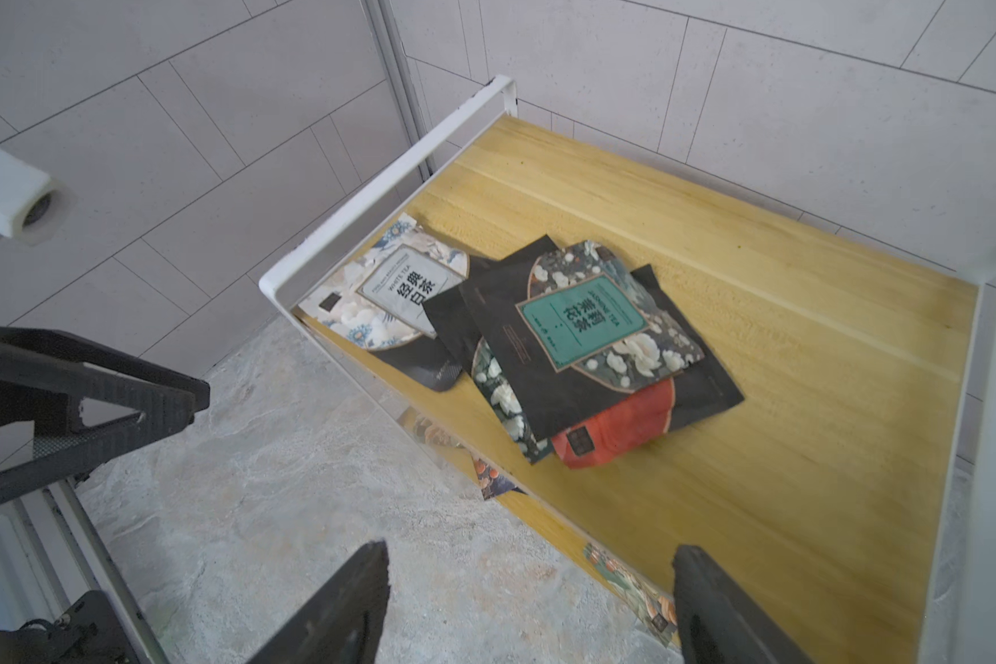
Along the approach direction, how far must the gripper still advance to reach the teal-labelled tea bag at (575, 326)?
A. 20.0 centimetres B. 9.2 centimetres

B. 9.2 centimetres

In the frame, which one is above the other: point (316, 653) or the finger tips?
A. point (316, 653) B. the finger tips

B. the finger tips

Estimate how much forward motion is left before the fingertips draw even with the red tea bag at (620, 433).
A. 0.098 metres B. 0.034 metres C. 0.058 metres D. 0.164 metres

C. 0.058 metres

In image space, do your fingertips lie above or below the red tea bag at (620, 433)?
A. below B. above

A. below

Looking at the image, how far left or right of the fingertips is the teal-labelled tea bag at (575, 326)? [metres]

Right: 0.019 metres.

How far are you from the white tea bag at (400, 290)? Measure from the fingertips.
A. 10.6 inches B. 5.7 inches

B. 5.7 inches

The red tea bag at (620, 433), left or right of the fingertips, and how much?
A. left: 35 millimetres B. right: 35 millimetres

B. right: 35 millimetres

